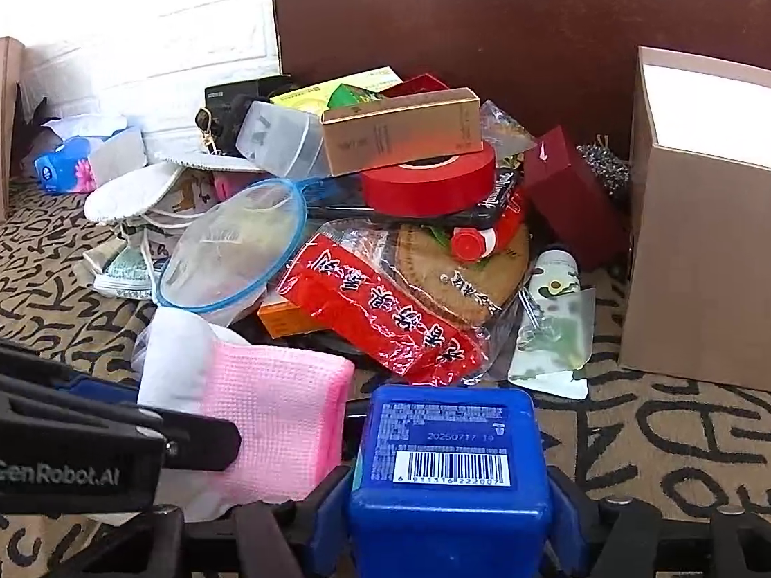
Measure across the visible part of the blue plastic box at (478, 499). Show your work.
Actual size ≈ 4.5 cm
Edges: (351, 496), (549, 502)
Size in pixels = √((549 − 351)² + (502 − 496)²) = 198 px
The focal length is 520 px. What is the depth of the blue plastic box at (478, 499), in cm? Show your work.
Distance = focal length × actual size ÷ size in pixels = 520 × 4.5 ÷ 198 = 11.8 cm
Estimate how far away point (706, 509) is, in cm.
18.3
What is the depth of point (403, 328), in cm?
23.1
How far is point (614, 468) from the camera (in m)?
0.202
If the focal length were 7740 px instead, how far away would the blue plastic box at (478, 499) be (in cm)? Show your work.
Distance = focal length × actual size ÷ size in pixels = 7740 × 4.5 ÷ 198 = 175.9 cm
